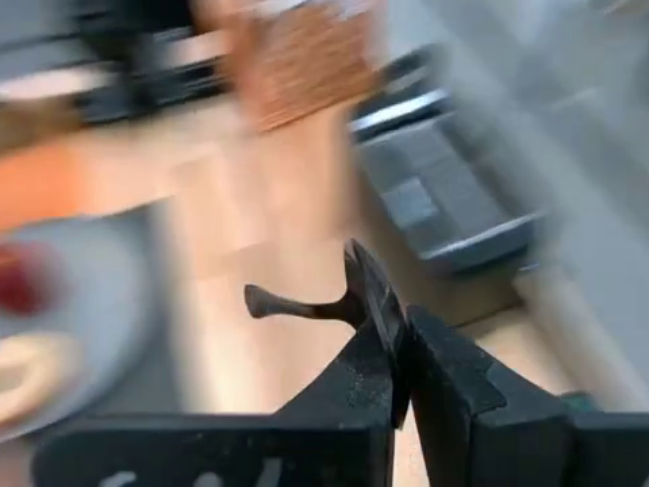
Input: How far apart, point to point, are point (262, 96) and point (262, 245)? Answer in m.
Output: 0.216 meters
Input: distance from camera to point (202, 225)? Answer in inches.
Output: 22.8 inches
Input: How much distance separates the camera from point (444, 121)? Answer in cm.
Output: 43.6 centimeters
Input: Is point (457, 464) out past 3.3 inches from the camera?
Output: No
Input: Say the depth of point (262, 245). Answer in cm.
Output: 55.5 centimeters
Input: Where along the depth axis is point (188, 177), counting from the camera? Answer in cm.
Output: 63.1 centimeters
